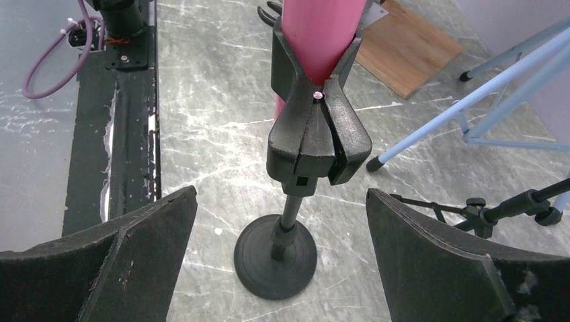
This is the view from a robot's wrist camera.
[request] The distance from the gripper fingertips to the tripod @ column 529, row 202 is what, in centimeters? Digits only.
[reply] 28.6
